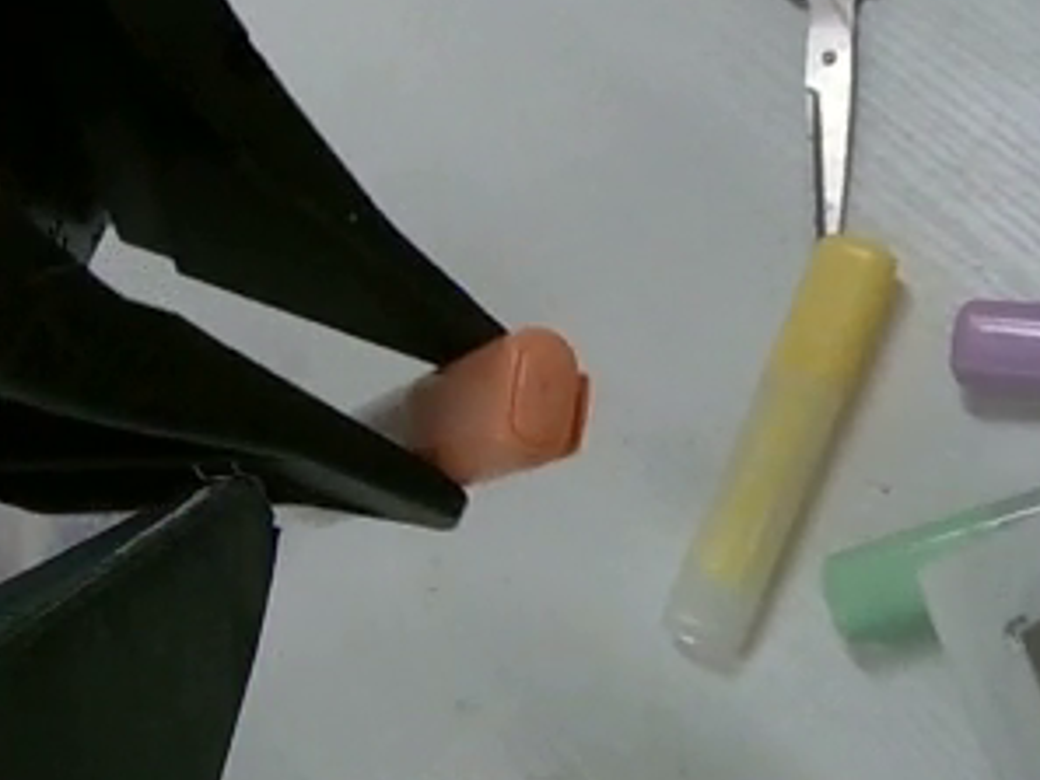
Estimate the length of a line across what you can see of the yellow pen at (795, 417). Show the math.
True span ≈ 12.0 cm
Edge pixels: (697, 657), (867, 243)
Span in pixels = √((867 - 697)² + (657 - 243)²) = 448 px
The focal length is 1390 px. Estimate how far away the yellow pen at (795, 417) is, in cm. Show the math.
Depth = focal length × true span / span in pixels = 1390 × 12.0 / 448 = 37.2 cm
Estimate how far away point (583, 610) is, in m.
0.39
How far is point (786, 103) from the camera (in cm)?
41.9
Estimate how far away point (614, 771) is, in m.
0.37
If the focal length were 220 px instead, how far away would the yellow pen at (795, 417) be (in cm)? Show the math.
Depth = focal length × true span / span in pixels = 220 × 12.0 / 448 = 5.9 cm
